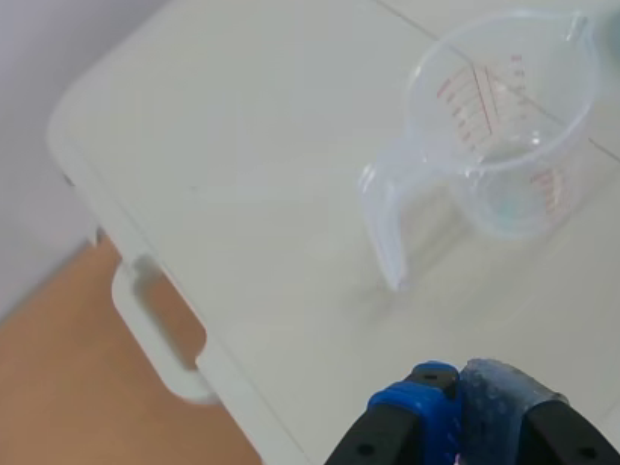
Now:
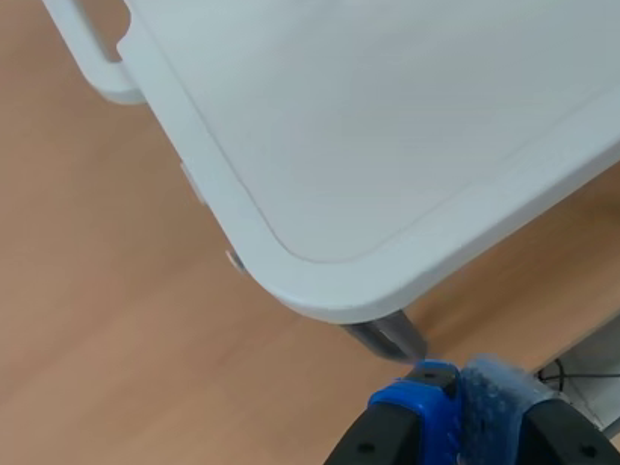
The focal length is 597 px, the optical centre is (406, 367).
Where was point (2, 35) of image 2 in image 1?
[66, 306]
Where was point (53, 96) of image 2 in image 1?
[112, 355]
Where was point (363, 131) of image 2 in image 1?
hidden
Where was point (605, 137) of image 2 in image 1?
out of view
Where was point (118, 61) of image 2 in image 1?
[195, 369]
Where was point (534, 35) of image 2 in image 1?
[576, 319]
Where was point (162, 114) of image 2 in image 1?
[243, 423]
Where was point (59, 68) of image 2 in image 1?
[117, 329]
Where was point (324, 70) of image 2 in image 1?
[387, 368]
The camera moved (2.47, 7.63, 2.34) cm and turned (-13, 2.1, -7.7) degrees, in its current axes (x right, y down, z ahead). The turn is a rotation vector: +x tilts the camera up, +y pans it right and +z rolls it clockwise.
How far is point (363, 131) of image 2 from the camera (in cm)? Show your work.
Same point in image 1: hidden, so can't triangulate
Depth ≈ 29.5 cm
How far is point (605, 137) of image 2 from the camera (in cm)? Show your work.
Same point in image 1: out of view, so can't triangulate
Depth ≈ 27.2 cm
